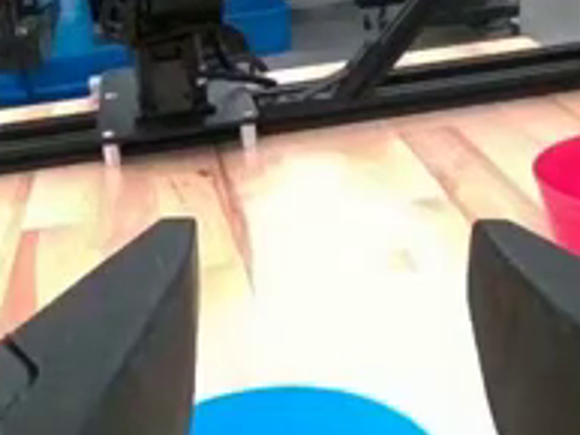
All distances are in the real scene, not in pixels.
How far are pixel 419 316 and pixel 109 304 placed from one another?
44.0 cm

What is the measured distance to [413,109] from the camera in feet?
2.692

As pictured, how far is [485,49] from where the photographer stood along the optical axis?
0.911 metres

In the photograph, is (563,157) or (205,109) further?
(205,109)

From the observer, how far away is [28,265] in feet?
1.989

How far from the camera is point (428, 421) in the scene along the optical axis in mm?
434

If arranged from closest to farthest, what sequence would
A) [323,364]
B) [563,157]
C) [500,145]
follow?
[323,364], [563,157], [500,145]

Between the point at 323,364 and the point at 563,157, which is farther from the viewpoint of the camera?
the point at 563,157

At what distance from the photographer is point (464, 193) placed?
655mm

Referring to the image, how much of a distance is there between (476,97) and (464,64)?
0.045 meters

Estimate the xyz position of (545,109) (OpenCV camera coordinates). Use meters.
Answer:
(0.209, -0.090, 0.801)

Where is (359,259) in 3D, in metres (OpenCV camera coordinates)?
(0.040, 0.023, 0.577)

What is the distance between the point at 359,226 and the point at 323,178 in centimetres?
9.0

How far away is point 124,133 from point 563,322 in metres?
0.700

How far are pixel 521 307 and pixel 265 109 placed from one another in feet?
2.321

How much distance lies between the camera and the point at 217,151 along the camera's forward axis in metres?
0.768

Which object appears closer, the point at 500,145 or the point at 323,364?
the point at 323,364

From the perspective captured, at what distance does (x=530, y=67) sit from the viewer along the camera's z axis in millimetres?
842

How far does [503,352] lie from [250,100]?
27.91 inches

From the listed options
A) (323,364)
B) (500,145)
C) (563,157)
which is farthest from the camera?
(500,145)

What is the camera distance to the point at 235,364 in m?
0.485

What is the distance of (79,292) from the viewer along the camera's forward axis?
0.284 ft

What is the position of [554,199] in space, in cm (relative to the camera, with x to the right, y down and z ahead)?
(14.0, -1.1, 52.3)
